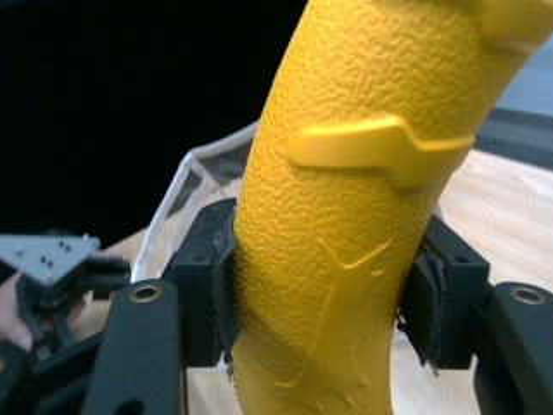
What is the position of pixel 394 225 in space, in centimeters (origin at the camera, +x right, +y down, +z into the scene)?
(2.2, 0.3, 6.8)

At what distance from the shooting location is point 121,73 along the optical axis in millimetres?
1160

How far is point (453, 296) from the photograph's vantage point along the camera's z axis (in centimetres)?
7.3

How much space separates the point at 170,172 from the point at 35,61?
51.7cm

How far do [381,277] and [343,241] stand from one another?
12mm

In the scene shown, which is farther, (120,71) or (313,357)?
(120,71)

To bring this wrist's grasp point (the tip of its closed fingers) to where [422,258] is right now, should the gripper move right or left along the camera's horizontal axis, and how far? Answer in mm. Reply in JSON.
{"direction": "right", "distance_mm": 21}

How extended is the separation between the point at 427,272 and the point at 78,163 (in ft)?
4.283

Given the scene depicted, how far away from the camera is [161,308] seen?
66mm

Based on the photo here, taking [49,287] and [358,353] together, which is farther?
[49,287]

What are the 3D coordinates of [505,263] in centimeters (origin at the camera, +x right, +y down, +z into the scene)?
(23.0, 5.7, 37.3)

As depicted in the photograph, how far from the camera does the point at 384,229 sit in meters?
0.068

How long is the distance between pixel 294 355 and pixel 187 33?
1.322 meters

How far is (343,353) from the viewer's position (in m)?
0.078

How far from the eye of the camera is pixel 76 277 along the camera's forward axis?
0.379m

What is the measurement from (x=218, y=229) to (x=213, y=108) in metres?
1.353

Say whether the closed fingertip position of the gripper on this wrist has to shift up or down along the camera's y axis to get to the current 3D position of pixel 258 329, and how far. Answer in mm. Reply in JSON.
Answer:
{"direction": "down", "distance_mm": 20}

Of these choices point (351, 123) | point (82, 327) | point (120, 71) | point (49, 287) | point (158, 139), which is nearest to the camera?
point (351, 123)

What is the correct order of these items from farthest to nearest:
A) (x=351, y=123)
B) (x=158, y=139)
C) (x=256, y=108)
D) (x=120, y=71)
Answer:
(x=256, y=108), (x=158, y=139), (x=120, y=71), (x=351, y=123)

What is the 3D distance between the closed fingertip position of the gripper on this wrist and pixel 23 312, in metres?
0.353

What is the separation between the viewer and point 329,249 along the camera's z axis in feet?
0.227

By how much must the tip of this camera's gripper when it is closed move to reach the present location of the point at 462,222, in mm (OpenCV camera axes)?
(206, 11, 321)

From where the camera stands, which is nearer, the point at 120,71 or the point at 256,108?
the point at 120,71

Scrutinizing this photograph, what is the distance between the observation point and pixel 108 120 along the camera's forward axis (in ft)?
3.908

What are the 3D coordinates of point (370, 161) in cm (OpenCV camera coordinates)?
(1.5, -0.8, 6.2)

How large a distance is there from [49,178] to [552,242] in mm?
1266

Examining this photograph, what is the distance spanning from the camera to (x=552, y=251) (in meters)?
0.368
